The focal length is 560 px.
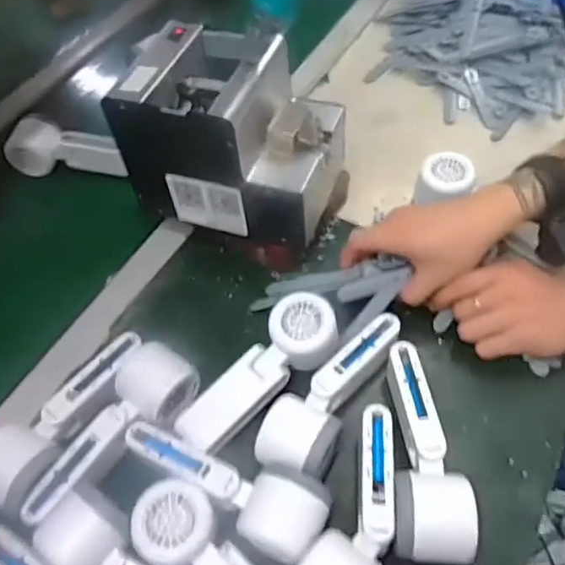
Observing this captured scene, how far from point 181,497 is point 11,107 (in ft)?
1.953

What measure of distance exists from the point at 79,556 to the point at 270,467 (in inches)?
5.67

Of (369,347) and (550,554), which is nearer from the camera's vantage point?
(369,347)

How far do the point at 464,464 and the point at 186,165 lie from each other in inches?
13.51

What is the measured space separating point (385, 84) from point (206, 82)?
1.062 feet

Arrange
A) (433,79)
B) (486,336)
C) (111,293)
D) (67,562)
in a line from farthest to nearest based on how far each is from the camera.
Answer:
(433,79) > (111,293) > (486,336) > (67,562)

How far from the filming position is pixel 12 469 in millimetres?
414

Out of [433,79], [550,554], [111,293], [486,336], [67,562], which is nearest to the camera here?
[67,562]

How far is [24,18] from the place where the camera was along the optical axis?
93.7cm

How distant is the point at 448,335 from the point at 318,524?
0.698 ft

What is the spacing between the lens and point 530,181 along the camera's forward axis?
476 millimetres

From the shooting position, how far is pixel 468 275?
49.7 centimetres

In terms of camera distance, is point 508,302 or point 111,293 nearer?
point 508,302

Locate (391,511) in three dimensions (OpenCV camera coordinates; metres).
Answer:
(0.077, 0.161, 0.393)

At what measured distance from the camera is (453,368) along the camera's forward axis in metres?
0.500

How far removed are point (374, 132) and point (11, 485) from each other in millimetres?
536

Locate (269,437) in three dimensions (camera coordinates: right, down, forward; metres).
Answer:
(-0.010, 0.121, 0.434)

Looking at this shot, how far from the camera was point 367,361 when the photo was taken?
469 mm

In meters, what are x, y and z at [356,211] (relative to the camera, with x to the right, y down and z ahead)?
(0.081, -0.078, 0.614)

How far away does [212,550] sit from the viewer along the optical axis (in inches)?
15.37

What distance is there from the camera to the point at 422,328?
1.708 feet

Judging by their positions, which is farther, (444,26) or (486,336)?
(444,26)

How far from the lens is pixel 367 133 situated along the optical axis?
68.0cm
